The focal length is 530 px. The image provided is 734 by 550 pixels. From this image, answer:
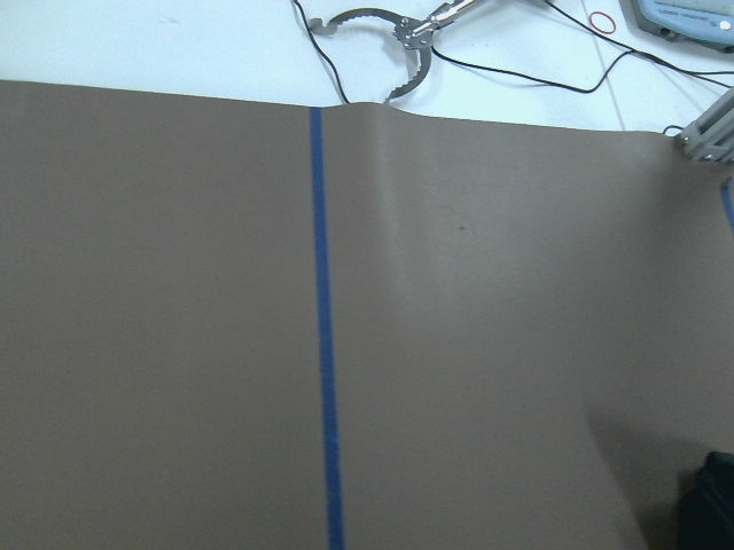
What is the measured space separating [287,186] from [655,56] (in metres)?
0.617

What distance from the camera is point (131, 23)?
1.973ft

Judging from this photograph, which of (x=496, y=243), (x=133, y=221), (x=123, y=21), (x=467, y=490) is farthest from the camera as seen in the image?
(x=123, y=21)

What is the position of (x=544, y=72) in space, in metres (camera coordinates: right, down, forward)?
(0.231, -0.269, 0.697)

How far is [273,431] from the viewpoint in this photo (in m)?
0.357

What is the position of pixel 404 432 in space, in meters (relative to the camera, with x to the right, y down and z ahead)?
(0.026, 0.108, 0.371)

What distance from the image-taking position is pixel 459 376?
0.394 metres

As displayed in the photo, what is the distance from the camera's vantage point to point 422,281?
0.421 metres

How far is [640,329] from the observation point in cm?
43.7

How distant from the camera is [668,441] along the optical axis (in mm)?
402

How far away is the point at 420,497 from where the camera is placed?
0.356 meters

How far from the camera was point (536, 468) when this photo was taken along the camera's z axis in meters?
0.376

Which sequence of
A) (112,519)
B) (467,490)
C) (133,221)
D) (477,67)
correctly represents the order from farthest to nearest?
1. (477,67)
2. (133,221)
3. (467,490)
4. (112,519)

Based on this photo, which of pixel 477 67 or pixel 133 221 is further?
pixel 477 67

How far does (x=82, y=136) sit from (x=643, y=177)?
49.7cm

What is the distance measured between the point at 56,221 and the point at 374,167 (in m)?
0.248

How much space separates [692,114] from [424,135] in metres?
0.464

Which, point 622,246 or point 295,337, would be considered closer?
point 295,337

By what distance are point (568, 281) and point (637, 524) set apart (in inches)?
7.32

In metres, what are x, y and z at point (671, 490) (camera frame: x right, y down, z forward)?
(0.222, 0.156, 0.388)

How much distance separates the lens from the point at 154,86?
0.573 metres

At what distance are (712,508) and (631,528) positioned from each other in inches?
2.18

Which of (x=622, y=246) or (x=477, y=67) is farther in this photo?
(x=477, y=67)
